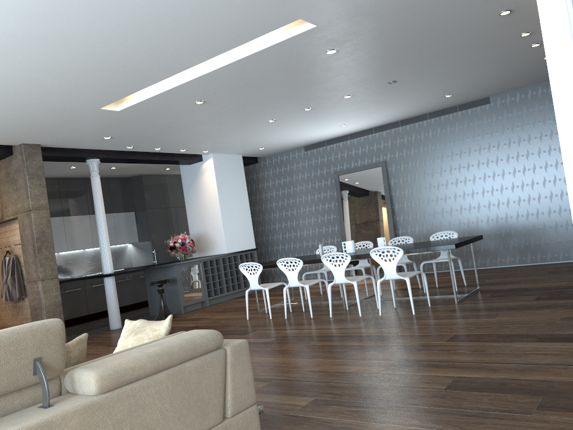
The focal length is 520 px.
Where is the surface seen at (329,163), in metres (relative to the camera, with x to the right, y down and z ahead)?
(0.92, -1.09, 11.02)

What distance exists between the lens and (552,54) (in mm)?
1991

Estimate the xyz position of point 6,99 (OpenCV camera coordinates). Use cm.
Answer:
(-294, -122, 543)

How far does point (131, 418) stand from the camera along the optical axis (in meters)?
2.32

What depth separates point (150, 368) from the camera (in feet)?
8.01

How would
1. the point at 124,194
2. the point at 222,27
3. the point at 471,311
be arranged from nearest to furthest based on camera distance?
1. the point at 222,27
2. the point at 471,311
3. the point at 124,194

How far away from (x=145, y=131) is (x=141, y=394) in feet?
19.5

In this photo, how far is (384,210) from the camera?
10.2 m

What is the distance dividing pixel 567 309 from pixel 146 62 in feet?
15.7

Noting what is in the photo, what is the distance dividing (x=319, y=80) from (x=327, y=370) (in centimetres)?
372

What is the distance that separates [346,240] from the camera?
1073 cm

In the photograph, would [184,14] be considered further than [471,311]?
No

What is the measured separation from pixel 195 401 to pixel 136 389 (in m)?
0.38

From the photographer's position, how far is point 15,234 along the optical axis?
786cm

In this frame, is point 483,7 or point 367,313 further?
point 367,313

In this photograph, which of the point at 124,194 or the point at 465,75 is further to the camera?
the point at 124,194

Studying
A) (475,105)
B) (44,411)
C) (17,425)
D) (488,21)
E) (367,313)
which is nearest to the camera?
(17,425)

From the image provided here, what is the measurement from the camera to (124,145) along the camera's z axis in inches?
337

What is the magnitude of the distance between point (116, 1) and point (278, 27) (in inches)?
58.4

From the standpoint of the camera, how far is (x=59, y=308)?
7481 mm

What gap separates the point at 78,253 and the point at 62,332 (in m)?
9.55

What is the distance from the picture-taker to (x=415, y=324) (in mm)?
5480

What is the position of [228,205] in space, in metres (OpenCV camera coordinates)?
(-1.20, -0.21, 10.71)
